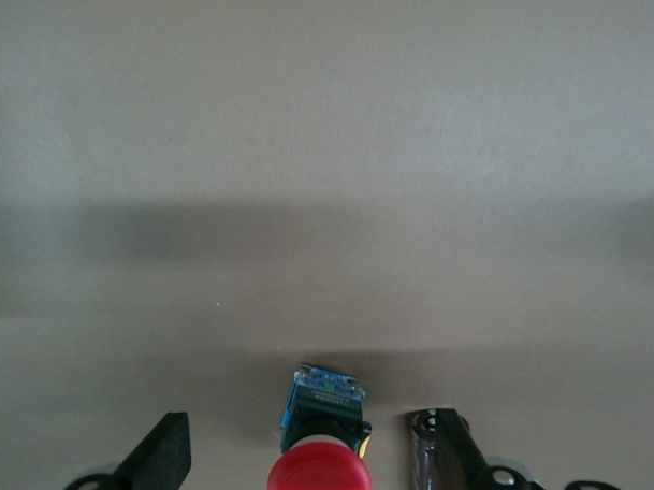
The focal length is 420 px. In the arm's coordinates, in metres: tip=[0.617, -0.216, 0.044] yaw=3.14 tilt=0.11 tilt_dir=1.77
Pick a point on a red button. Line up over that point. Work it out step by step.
Red button: at (319, 486)
Where the gripper would land: (314, 420)
Error right in the picture ≈ 0.002 m
Error up in the picture ≈ -0.012 m
Picture right, in the arm's axes = (cos(yaw), sin(yaw)) = (cos(3.14), sin(3.14)) = (-1.000, 0.002)
Picture up, in the arm's axes = (-sin(yaw), cos(yaw)) = (-0.002, -1.000)
Move = error right × picture right + error up × picture up = 0.002 × (-1.000, 0.002) + (-0.012) × (-0.002, -1.000) = (-0.002, 0.012) m
New position = tip + move = (0.617, -0.216) + (-0.002, 0.012) = (0.615, -0.204) m
Length of the move = √((-0.002)² + 0.012²) = 0.012 m
Lined up before moving (within 0.02 m)? 0.012 < 0.02, so yes
